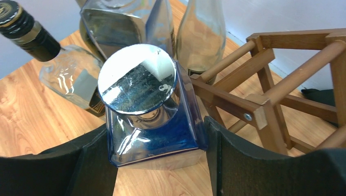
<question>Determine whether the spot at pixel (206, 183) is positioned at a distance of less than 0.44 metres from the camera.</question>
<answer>yes</answer>
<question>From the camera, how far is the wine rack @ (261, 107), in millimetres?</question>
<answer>~137 millimetres</answer>
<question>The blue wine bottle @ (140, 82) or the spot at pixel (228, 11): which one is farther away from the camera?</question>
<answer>the spot at pixel (228, 11)</answer>
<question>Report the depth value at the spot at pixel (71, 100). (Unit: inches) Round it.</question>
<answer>~9 inches</answer>
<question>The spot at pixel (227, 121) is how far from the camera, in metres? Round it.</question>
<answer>~0.37 metres</answer>
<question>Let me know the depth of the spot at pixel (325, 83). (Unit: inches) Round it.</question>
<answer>~14 inches</answer>
